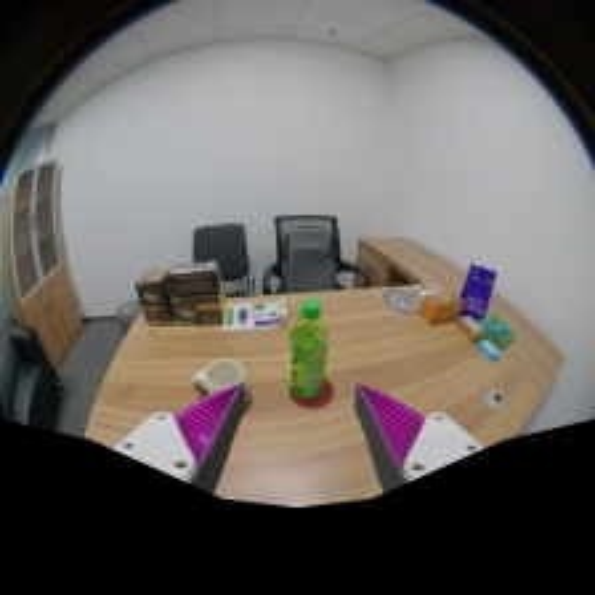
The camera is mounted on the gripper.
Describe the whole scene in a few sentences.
A wooden desk stands in an office with white walls, with a green bottle on a red coaster near the middle and a white mug to its left. Dark boxes sit at the back left of the desk, and several colorful packages, including a purple one, are on the right. Two dark chairs are behind the desk, a tall cabinet stands at the far left, and two gripper fingers with magenta ridged pads reach in from the bottom.
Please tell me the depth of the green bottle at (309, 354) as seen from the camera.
0.367 metres from the camera.
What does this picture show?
It shows a gripper with magenta pads in front of a wooden office desk holding a green bottle, a white mug and various boxes and packages.
